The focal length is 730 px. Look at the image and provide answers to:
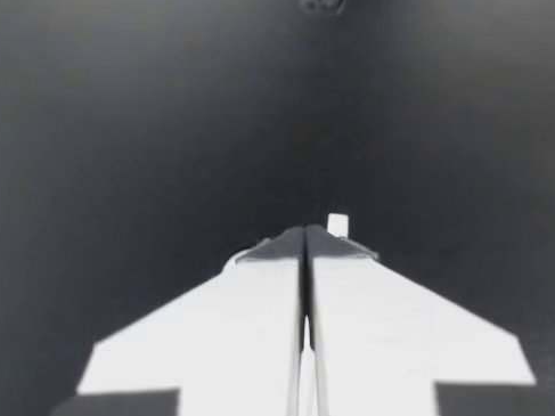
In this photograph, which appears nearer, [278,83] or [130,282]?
[130,282]

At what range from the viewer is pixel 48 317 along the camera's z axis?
0.331 metres

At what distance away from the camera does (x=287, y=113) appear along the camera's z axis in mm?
388

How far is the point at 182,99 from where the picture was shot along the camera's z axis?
1.283 feet

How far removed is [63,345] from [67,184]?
84mm

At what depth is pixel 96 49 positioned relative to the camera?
40.5 cm

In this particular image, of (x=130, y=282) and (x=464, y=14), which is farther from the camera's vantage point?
(x=464, y=14)

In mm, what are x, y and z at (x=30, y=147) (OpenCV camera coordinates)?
(-125, -31, 374)

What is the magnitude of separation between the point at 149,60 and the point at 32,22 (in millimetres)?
70

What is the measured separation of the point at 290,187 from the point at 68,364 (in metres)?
0.133

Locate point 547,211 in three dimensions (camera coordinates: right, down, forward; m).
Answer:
(0.137, 0.002, 0.363)

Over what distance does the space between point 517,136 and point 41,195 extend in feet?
0.811

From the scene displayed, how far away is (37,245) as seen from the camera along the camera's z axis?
1.144 ft

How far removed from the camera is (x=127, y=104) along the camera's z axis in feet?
1.274

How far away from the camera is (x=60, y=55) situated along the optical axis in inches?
15.83

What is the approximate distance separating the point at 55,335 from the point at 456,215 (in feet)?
0.648

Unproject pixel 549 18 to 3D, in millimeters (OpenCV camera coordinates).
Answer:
(162, -113, 425)

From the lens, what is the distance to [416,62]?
40.7 centimetres

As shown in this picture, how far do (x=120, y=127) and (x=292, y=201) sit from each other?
0.099 metres

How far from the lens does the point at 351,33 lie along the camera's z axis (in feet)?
1.364

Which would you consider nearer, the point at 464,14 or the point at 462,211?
the point at 462,211
